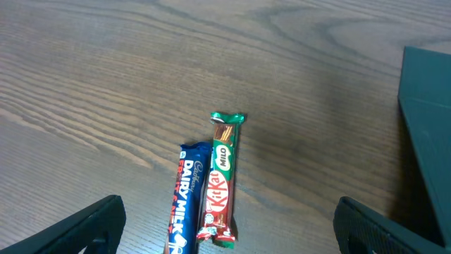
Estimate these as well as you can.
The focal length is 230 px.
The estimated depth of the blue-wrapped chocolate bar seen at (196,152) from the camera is 25 centimetres.
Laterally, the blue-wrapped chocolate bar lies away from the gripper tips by 3 centimetres left.
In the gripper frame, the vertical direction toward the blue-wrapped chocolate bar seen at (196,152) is down.
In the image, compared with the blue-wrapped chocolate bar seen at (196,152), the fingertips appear lower.
